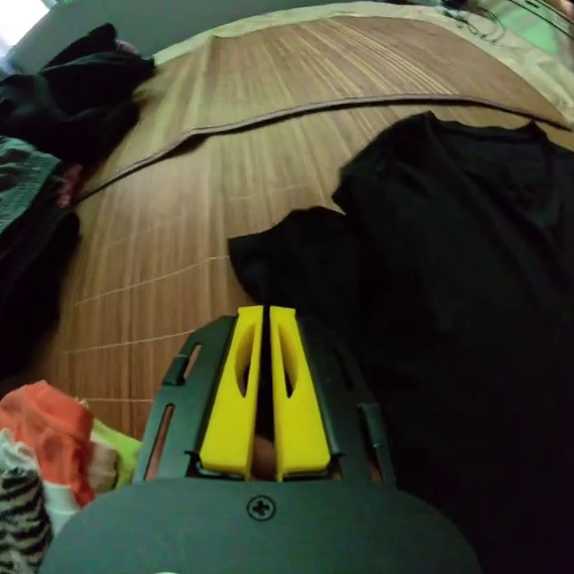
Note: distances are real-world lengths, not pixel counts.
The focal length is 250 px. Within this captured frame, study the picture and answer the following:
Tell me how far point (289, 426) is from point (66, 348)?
12.55 inches

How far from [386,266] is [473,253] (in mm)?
84

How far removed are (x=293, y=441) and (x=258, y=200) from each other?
225 millimetres

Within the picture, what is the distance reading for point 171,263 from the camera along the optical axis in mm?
235

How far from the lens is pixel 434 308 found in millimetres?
168

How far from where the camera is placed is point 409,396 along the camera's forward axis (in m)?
0.151

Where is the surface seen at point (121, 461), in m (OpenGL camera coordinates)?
(-0.139, -0.146, -0.146)

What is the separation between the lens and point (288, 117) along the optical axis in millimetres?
290

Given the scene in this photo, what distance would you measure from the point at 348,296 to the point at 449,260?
9.2 cm

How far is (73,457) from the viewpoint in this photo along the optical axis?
10.6 centimetres

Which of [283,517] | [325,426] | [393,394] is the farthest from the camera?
[393,394]

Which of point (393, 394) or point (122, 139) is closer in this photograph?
point (393, 394)

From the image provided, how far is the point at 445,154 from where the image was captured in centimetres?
21.1

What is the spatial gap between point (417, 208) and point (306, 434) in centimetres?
20.4

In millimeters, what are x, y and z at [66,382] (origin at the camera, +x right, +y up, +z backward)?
(-265, -109, -208)

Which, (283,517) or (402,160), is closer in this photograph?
(283,517)

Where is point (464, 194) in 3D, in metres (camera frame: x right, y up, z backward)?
(0.168, 0.090, -0.195)

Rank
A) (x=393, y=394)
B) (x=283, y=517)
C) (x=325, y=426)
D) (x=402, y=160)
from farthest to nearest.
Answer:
1. (x=402, y=160)
2. (x=393, y=394)
3. (x=325, y=426)
4. (x=283, y=517)

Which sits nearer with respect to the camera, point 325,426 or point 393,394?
point 325,426

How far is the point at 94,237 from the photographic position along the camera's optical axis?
28.0 centimetres

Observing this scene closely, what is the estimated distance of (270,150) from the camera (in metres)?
0.269

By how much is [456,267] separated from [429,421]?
0.119 metres

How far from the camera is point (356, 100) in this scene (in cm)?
28.4
